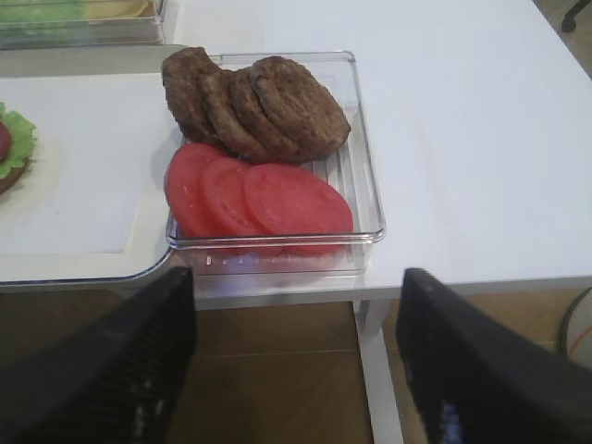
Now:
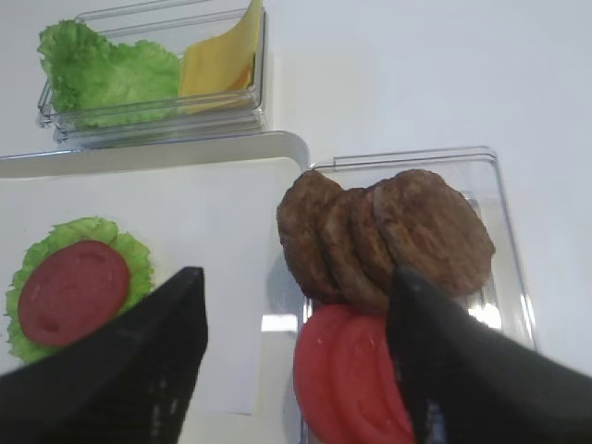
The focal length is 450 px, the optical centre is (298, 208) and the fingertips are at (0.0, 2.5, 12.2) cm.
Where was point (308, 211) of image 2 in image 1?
[191, 70]
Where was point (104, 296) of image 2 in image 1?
out of view
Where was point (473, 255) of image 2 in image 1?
[331, 125]
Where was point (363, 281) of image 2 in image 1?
[236, 124]
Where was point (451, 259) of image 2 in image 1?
[312, 118]
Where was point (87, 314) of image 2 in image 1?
out of view
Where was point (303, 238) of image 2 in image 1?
[184, 82]
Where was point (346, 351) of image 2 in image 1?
[215, 173]
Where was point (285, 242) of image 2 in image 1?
[167, 83]
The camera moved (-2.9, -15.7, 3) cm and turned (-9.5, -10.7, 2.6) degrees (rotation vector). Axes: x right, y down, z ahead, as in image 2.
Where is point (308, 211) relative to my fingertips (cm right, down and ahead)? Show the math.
Match in image 1: (191, 70)
Lens distortion: small
Corrected for the turn = (191, 70) rotated by (9.5, 10.7, -2.6) degrees = (265, -8)
Disparity in y = -8 - 211 = -219 px
Pixels from centre = -8 - 208 = -216 px
Depth = (focal length * move down - pixels from centre * move ahead) / disparity = (450 * (-15.7) - (-216) * 3) / (-219) = (-7065 - (-648)) / (-219) = -6417 / (-219) = 29.3 cm
Right of the camera = (x - centre x) * depth / focal length = (308 - 298) * 29.3 / 450 = 0.7 cm
Down from the camera = (y - centre y) * depth / focal length = (211 - 208) * 29.3 / 450 = 0.2 cm
From the fingertips = (right, down, depth) - fingertips = (0.7, 0.2, 29.3) - (0.0, 2.5, 12.2) = (0.7, -2.3, 17.1) cm
Between the fingers? no
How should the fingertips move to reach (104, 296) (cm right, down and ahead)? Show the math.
Match in image 1: out of view, so can't triangulate
Depth ~ 33.0 cm
Right of the camera = (x - centre x) * depth / focal length = (104 - 298) * 33.0 / 450 = -14.2 cm
Down from the camera = (y - centre y) * depth / focal length = (296 - 208) * 33.0 / 450 = 6.5 cm
From the fingertips = (right, down, depth) - fingertips = (-14.2, 6.5, 33.0) - (0.0, 2.5, 12.2) = (-14.2, 4.0, 20.8) cm
Between the fingers? no
